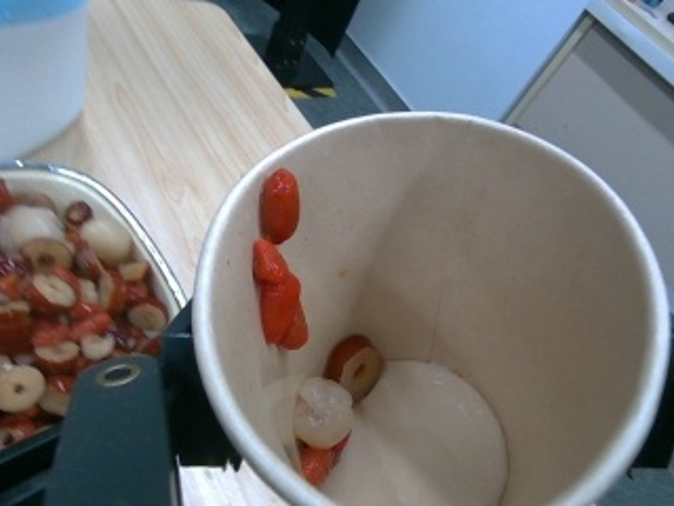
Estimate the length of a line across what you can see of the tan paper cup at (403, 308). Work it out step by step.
True span ≈ 7.1 cm
Opposite edges: (194, 308), (668, 308)
Span in the image = 668 - 194 = 474 px
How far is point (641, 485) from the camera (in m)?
1.22
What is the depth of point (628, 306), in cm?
7.5
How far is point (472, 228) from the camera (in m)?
0.12
